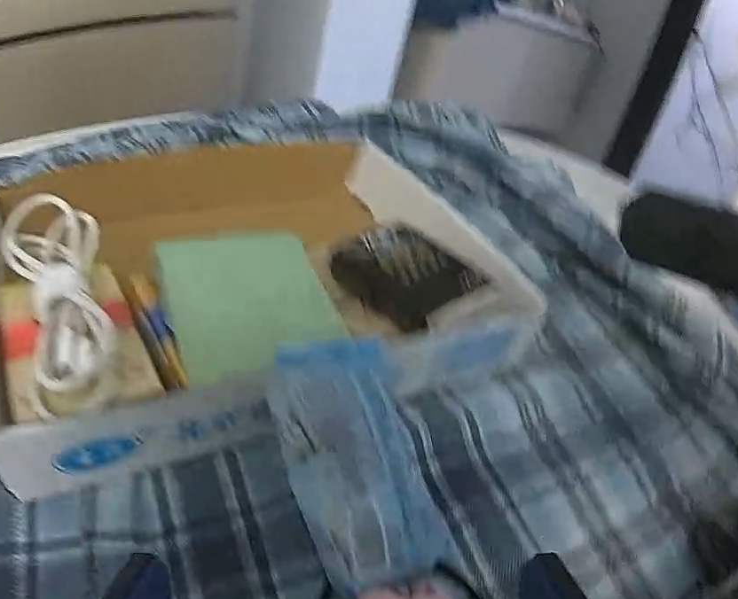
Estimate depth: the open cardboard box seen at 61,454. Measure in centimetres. 14.9cm
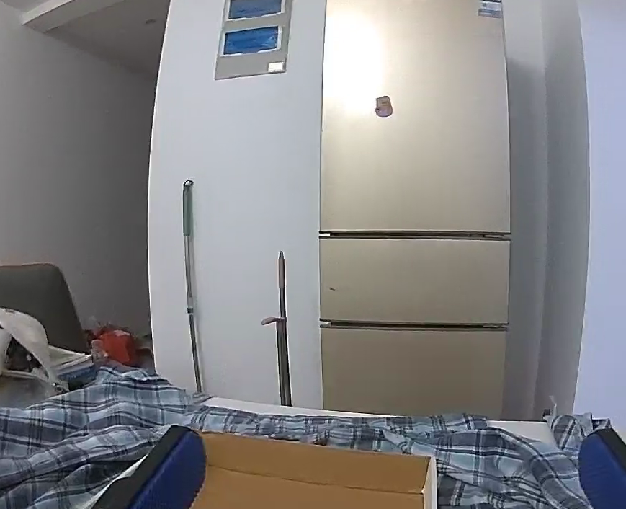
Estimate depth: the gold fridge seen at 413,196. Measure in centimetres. 116.5cm
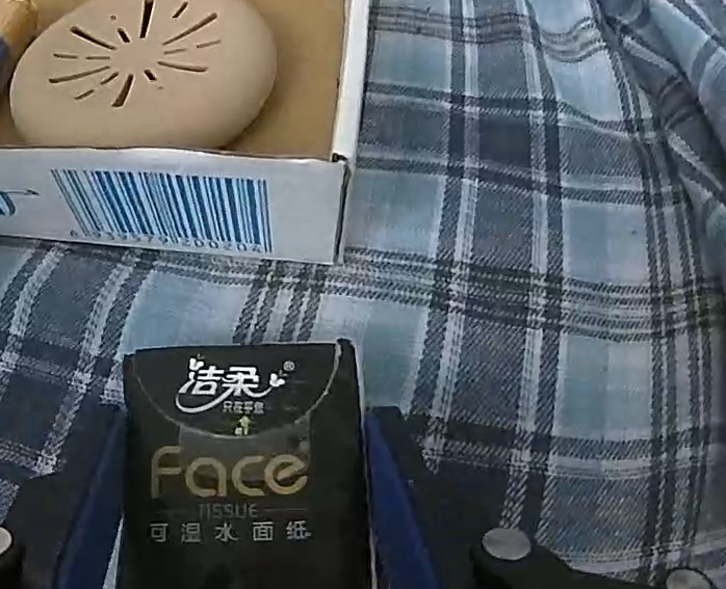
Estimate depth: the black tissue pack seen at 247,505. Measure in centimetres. 10.8cm
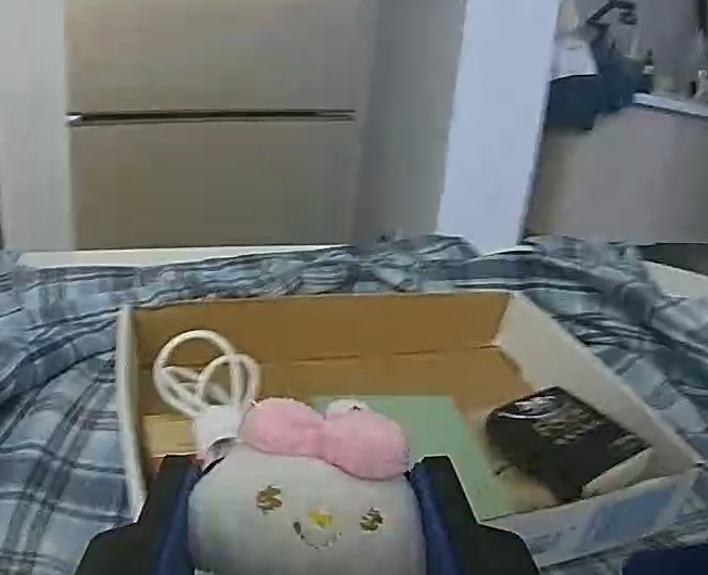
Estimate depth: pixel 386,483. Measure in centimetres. 11.5cm
